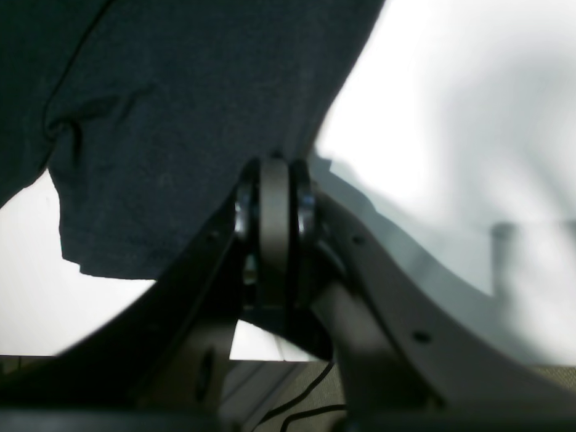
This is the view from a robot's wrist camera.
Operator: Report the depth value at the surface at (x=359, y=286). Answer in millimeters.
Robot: 69 millimetres
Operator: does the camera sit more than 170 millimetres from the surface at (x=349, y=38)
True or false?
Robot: false
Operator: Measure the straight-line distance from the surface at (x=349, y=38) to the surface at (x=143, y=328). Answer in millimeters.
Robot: 124 millimetres
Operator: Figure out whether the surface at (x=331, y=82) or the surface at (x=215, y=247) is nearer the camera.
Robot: the surface at (x=215, y=247)
